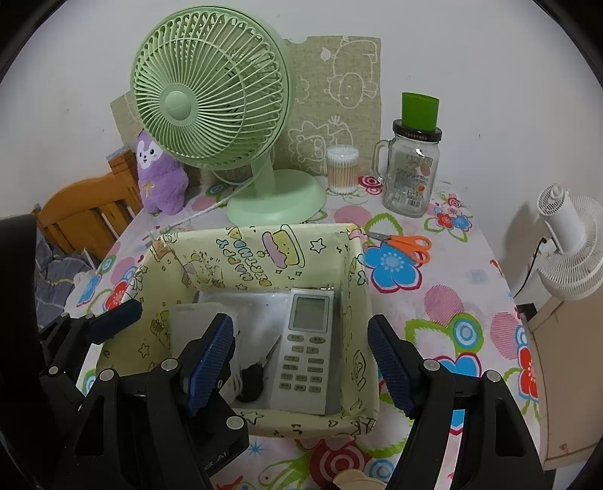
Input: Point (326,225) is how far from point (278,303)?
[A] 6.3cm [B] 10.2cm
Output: [B]
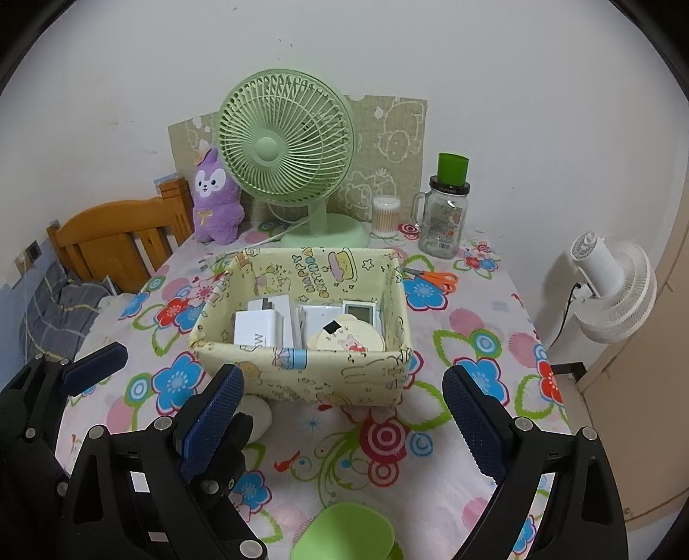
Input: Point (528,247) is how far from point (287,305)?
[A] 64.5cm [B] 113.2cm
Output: [A]
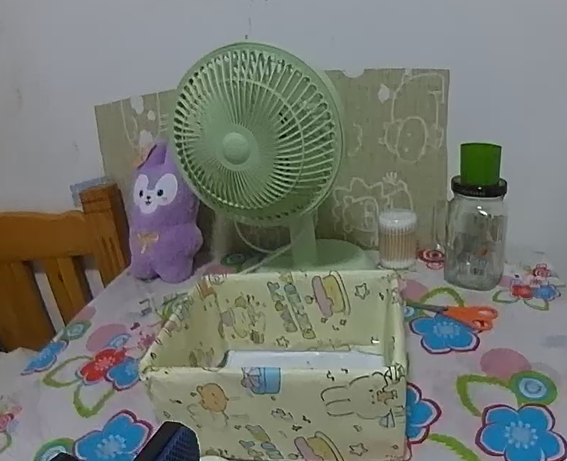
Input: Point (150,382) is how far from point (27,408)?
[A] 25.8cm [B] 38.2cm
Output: [A]
